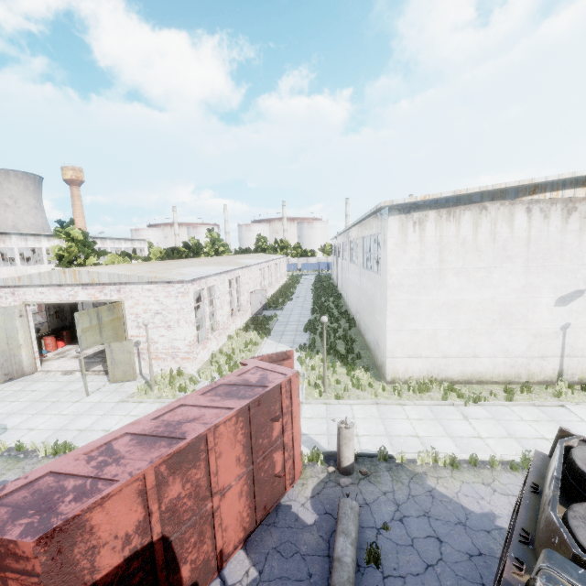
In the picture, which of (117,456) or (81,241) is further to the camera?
(81,241)

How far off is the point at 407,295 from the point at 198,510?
10.9 meters

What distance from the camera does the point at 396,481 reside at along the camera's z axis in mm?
7984

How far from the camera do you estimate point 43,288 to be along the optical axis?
15.6 metres

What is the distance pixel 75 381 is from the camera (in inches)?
597

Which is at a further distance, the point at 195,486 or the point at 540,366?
the point at 540,366

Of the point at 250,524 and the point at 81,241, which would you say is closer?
the point at 250,524

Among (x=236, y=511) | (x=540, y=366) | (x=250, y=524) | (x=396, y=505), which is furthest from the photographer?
(x=540, y=366)

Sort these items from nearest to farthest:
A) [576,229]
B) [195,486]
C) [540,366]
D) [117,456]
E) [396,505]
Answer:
[117,456] → [195,486] → [396,505] → [576,229] → [540,366]

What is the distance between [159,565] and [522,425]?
11525 millimetres

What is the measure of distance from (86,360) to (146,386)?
6.59m

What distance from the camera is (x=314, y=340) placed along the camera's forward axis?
1975 centimetres

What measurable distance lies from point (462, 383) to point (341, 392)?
18.2 feet

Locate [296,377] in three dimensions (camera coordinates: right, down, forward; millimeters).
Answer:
(84, 2230, 7715)

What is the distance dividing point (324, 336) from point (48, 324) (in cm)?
2040

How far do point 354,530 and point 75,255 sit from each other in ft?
109

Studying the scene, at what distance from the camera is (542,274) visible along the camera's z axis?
12.3 m

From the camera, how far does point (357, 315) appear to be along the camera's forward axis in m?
23.0

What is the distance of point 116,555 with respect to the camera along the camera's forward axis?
4.18 meters

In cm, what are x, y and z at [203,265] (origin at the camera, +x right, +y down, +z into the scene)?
(-696, -210, 2283)

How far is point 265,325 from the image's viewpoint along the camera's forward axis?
2500 centimetres

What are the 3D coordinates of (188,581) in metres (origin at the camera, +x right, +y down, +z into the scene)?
(-1.88, 5.17, 5.24)

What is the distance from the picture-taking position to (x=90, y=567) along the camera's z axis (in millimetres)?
3902
